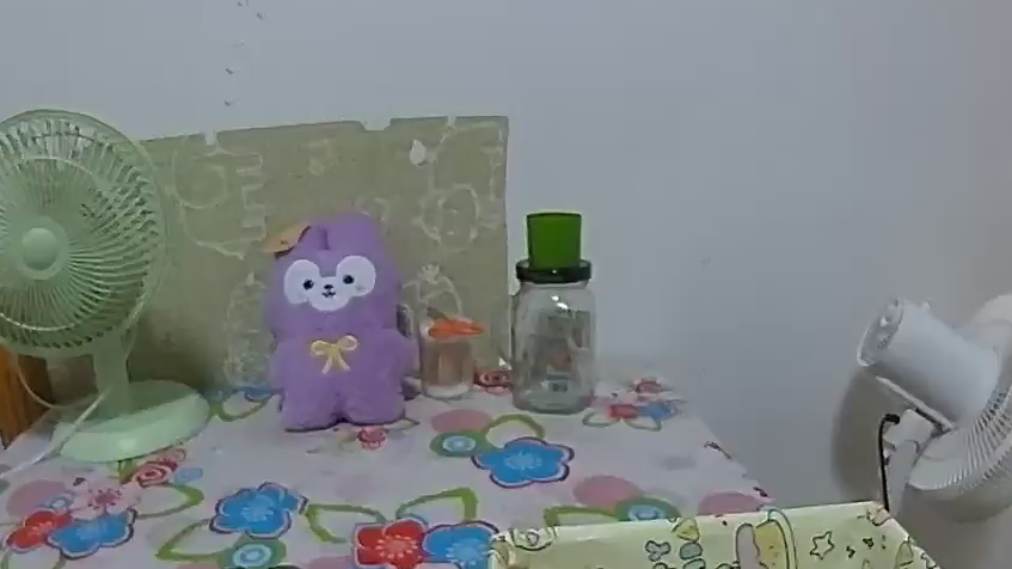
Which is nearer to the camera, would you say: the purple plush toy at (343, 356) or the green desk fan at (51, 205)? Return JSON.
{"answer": "green desk fan"}
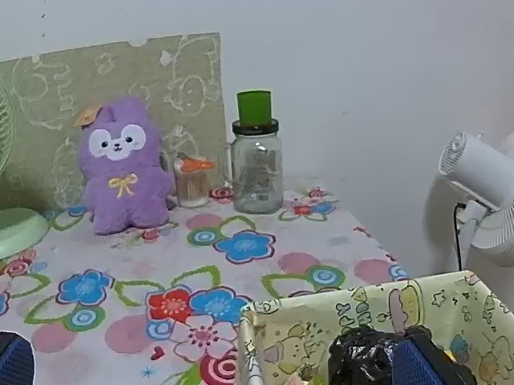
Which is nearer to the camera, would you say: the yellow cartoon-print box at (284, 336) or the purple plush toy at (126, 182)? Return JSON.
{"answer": "yellow cartoon-print box"}
